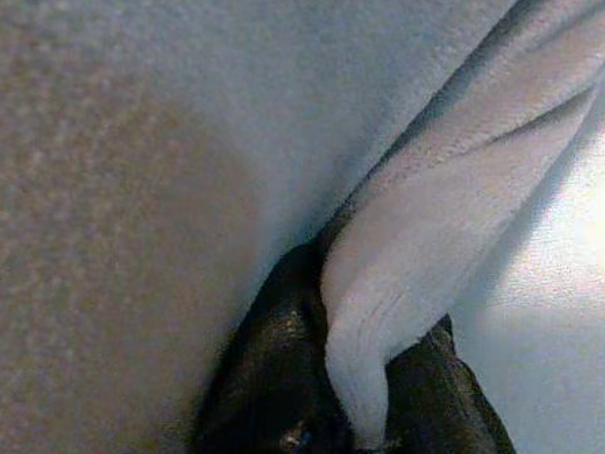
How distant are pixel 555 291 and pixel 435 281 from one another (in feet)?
0.14

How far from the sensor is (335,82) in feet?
0.22

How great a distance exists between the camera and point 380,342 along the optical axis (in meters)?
0.06

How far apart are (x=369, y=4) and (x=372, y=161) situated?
0.02 m

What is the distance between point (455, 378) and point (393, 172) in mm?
30

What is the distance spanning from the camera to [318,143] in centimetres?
6.9

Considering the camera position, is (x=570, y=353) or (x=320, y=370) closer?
(x=320, y=370)

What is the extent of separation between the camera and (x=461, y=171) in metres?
0.08

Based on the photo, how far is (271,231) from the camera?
7.0 cm

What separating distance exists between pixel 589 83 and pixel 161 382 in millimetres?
72

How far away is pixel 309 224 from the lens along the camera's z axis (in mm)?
77

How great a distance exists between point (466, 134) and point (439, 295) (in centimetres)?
2.4

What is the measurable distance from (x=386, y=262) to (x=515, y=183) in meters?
0.02

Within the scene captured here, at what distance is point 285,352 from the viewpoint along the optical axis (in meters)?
0.06

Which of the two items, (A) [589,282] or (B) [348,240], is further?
(A) [589,282]

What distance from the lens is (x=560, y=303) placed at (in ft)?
0.32

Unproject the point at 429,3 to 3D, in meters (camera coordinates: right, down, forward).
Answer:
(0.015, -0.027, 0.068)

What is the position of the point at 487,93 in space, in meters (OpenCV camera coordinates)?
(0.026, -0.019, 0.079)

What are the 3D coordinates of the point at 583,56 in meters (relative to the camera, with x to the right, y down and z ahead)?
(0.040, -0.024, 0.081)

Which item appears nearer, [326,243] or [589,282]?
[326,243]

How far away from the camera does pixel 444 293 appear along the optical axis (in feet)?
0.23
